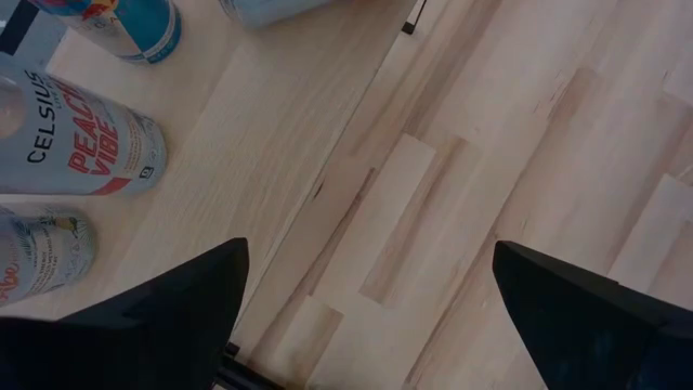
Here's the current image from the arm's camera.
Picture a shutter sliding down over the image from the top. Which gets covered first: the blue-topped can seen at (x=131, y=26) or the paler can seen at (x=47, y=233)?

the blue-topped can

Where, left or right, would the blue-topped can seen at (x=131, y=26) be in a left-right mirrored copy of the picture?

right

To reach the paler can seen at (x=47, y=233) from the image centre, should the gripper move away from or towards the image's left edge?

towards

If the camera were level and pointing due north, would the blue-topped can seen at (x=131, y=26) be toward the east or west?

west

